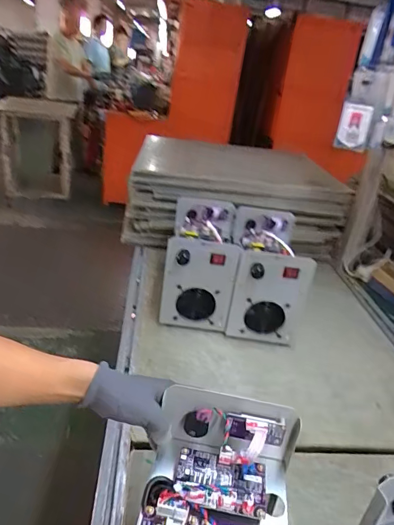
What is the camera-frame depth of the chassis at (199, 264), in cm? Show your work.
Edge pixels: (210, 199), (193, 328)
Actual span across the line of sight ~ 32.0 cm
Span in the image = sqrt((210 - 193)**2 + (328 - 199)**2) = 130 px
Focal length ~ 390 px
Distance from the camera = focal length * actual span / span in the image = 390 * 32.0 / 130 = 96.0 cm
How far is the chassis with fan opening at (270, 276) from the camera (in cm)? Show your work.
Edge pixels: (279, 211), (262, 341)
Actual span across the line of sight ~ 31.6 cm
Span in the image = sqrt((279 - 262)**2 + (341 - 211)**2) = 131 px
Distance from the camera = focal length * actual span / span in the image = 390 * 31.6 / 131 = 94.1 cm
